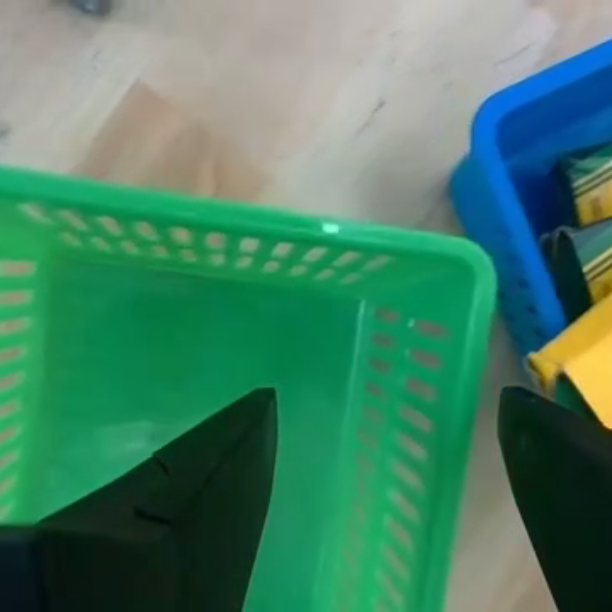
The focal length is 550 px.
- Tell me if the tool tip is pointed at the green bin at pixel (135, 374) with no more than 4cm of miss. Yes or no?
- no
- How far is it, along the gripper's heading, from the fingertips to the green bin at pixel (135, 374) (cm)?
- 4cm
